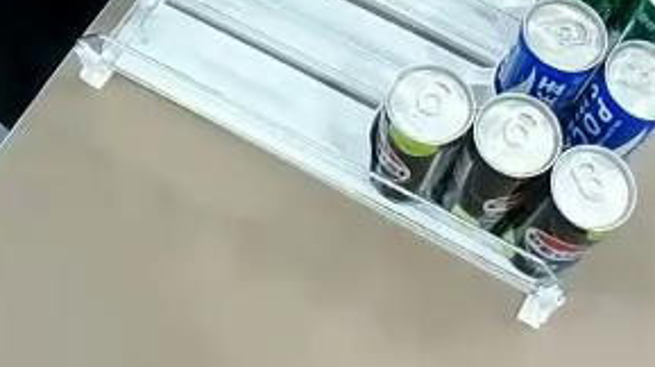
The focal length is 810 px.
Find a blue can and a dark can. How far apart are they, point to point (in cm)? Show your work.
Blue can: pixel (556, 55), depth ≈ 44.3 cm
Dark can: pixel (517, 139), depth ≈ 44.3 cm
Gap across the image ≈ 5.5 cm
Depth gap = 44.3 − 44.3 = 0.0 cm
Distance = √(gap across the image² + depth gap²) = √(5.5² + 0.0²) = 5.5 cm
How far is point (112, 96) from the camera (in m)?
0.593
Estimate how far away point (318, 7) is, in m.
0.609
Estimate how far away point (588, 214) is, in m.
0.429
